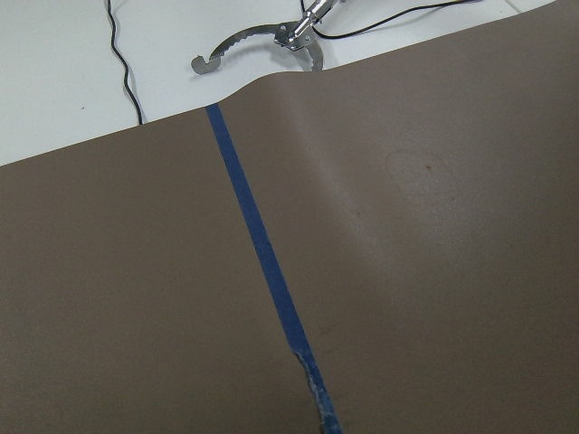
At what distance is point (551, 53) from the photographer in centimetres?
32.9

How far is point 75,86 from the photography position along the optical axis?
0.505 m

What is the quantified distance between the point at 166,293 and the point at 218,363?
0.173ft

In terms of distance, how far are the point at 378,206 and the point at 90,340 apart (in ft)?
0.611

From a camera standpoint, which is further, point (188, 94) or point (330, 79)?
point (188, 94)

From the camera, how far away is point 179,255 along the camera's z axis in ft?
0.848

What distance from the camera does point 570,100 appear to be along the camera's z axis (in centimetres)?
30.2

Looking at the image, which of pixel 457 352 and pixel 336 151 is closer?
pixel 457 352

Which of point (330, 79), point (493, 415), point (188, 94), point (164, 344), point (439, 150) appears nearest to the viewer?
point (493, 415)

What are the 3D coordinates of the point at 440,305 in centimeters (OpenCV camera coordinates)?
(8.2, 4.7, 23.1)

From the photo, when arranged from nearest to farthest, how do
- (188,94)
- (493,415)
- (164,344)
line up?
(493,415)
(164,344)
(188,94)

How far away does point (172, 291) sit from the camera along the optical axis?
0.808ft

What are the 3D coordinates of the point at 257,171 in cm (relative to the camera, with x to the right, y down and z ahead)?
(-2.2, -3.3, 28.8)

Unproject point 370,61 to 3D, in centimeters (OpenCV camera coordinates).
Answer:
(6.4, -12.6, 33.7)

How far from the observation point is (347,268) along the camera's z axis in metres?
0.246

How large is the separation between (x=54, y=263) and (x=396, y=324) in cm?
20.9

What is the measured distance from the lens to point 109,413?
0.214 m

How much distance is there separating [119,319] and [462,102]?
0.274m

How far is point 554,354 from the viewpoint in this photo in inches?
8.40

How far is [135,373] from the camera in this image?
8.79 inches

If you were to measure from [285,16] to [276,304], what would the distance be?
17.46 inches

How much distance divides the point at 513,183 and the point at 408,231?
78 mm
